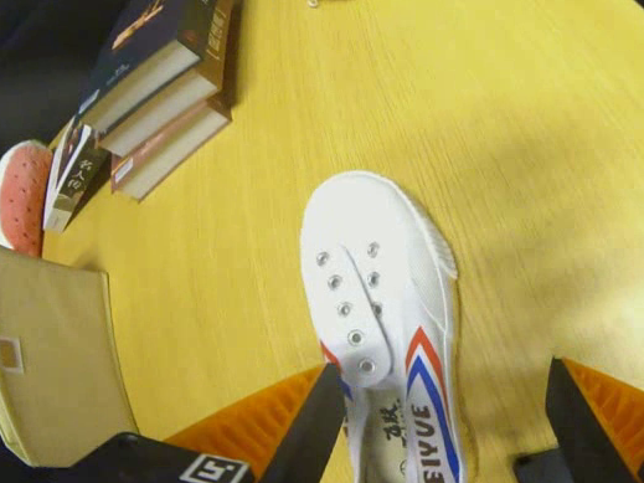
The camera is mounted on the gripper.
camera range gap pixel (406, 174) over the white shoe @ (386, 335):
2.7 in
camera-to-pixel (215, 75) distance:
14.4 in
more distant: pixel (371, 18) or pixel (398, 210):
pixel (371, 18)
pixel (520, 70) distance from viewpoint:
9.5 in
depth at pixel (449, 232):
9.7 in
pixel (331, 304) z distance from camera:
8.9 in
